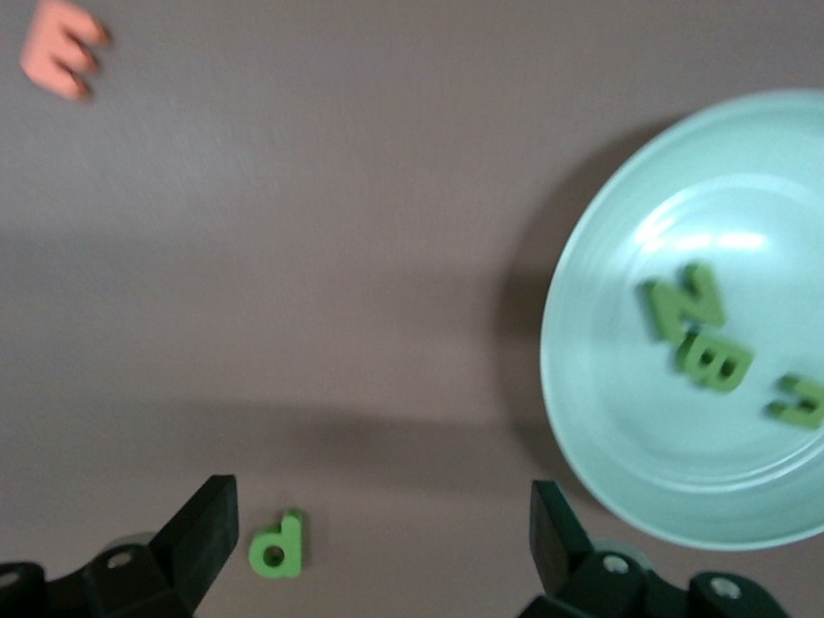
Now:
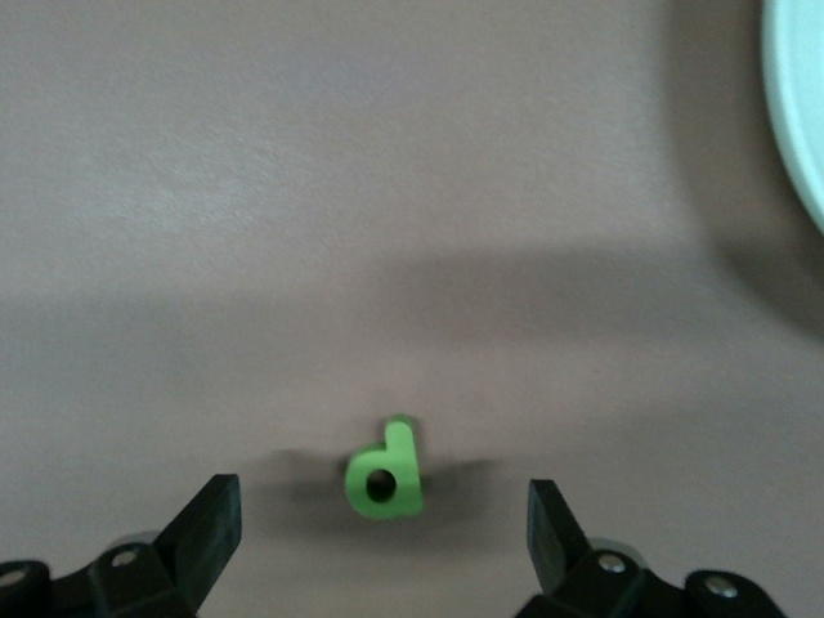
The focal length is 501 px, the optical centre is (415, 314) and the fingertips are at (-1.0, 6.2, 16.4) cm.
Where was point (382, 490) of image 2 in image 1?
[274, 559]
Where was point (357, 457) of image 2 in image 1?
[259, 536]
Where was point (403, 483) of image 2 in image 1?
[289, 556]
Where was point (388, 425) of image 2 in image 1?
[284, 517]
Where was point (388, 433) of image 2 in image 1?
[283, 522]
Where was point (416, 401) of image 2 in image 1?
[307, 500]
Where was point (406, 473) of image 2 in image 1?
[292, 549]
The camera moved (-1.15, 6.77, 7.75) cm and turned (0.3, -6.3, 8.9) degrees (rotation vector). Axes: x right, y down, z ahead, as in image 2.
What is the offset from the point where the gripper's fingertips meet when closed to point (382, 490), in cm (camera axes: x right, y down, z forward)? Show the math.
Same point in image 1: (274, 559)
Lens distortion: small
Without the rotation = (274, 559) rotated by (-0.3, 6.3, -8.9) degrees = (370, 572)
Parallax in y = 572 - 490 = 82 px
Pixels from centre = 572 - 314 = 258 px
Depth = (focal length · move down - pixels from centre · move ahead) / parallax = (501 · 6.77 - 258 · 7.75) / 82 = (3391.77 - 1999.5) / 82 = 1392.27 / 82 = 17.0 cm
Right of the camera = (x - centre x) · depth / focal length = (382 - 415) · 17.0 / 501 = -1.1 cm
Down from the camera = (y - centre y) · depth / focal length = (490 - 314) · 17.0 / 501 = 6.0 cm
From the fingertips = (right, down, depth) - fingertips = (-1.1, 6.0, 17.0) - (-1.0, 6.2, 16.4) = (-0.1, -0.2, 0.6) cm
Would the fingertips close on that exact spot? maybe
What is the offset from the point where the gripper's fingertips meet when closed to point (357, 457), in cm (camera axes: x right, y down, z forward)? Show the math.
Same point in image 1: (259, 536)
Lens distortion: small
Without the rotation = (259, 536) rotated by (-0.3, 6.3, -8.9) degrees = (352, 551)
Parallax in y = 551 - 457 = 94 px
Pixels from centre = 551 - 314 = 237 px
Depth = (focal length · move down - pixels from centre · move ahead) / parallax = (501 · 6.77 - 237 · 7.75) / 94 = (3391.77 - 1836.75) / 94 = 1555.02 / 94 = 16.5 cm
Right of the camera = (x - centre x) · depth / focal length = (357 - 415) · 16.5 / 501 = -1.9 cm
Down from the camera = (y - centre y) · depth / focal length = (457 - 314) · 16.5 / 501 = 4.7 cm
From the fingertips = (right, down, depth) - fingertips = (-1.9, 4.7, 16.5) - (-1.0, 6.2, 16.4) = (-0.9, -1.5, 0.1) cm
Would the fingertips close on that exact spot? maybe
